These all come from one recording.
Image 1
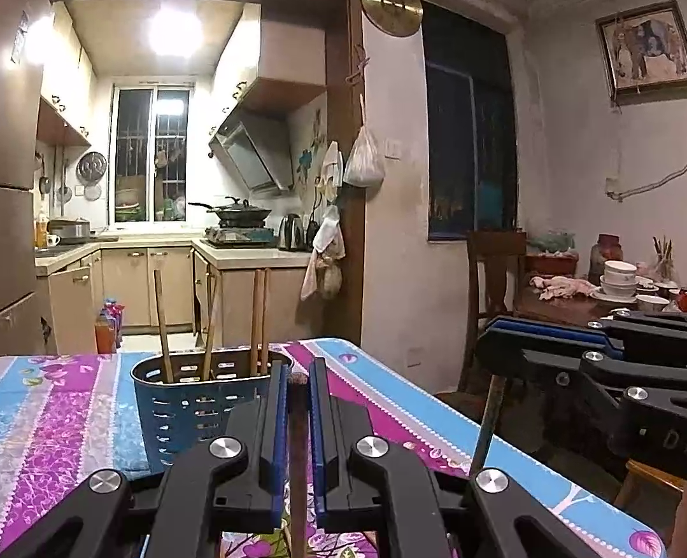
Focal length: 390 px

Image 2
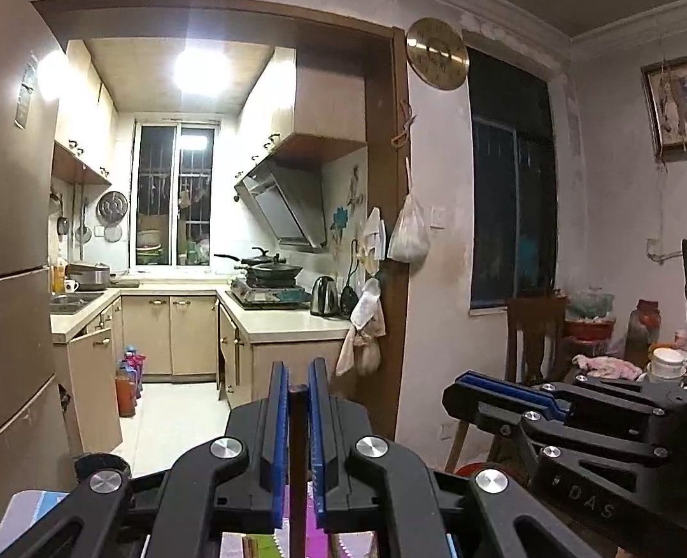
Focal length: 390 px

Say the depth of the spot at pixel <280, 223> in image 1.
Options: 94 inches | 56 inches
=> 94 inches
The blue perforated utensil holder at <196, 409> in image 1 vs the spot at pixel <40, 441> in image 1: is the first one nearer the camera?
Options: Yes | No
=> Yes
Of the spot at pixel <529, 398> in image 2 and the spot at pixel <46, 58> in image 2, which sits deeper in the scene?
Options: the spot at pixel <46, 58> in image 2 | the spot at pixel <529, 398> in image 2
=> the spot at pixel <46, 58> in image 2
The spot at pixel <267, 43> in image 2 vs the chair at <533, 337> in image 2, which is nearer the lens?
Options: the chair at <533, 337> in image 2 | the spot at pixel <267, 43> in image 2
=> the spot at pixel <267, 43> in image 2
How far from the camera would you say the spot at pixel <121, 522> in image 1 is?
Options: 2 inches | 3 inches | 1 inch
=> 2 inches
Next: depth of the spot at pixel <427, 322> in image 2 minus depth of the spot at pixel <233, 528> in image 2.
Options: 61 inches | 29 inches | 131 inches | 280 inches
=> 61 inches
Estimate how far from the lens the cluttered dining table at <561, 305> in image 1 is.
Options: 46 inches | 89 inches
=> 46 inches
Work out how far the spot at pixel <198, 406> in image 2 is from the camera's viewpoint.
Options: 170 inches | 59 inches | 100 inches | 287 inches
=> 100 inches
